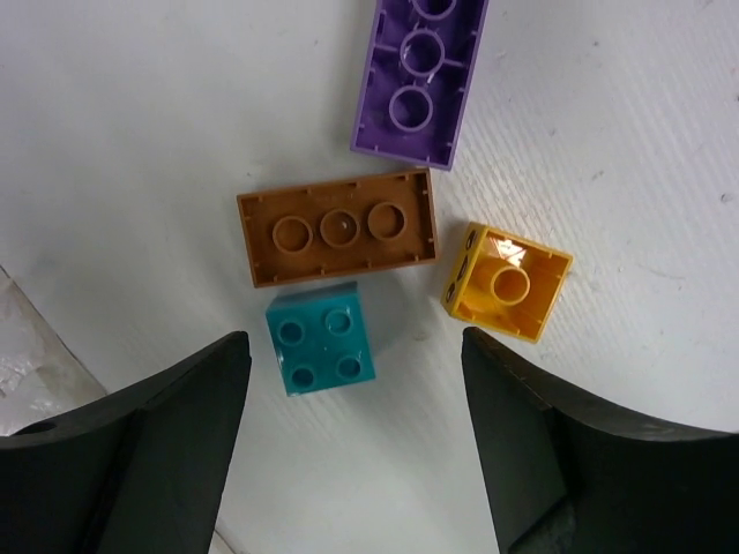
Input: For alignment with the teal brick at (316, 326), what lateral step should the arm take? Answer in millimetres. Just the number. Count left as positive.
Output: 13
